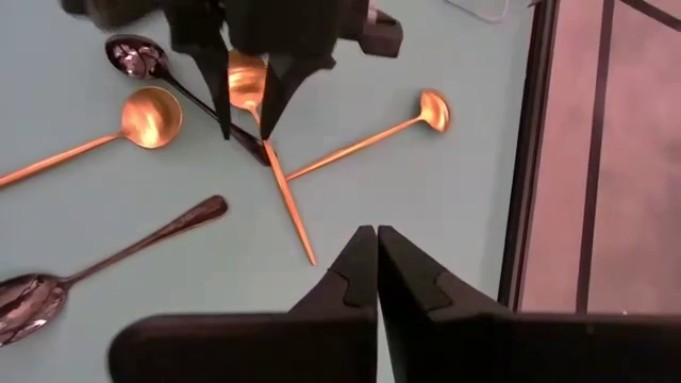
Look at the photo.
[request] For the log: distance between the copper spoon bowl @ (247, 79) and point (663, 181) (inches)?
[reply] Somewhere around 90.5 inches.
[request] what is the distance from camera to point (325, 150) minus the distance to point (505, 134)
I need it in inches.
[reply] Close to -2.9 inches.
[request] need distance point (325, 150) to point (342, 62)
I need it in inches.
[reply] approx 3.8 inches
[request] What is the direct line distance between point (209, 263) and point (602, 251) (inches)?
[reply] About 74.6 inches apart.
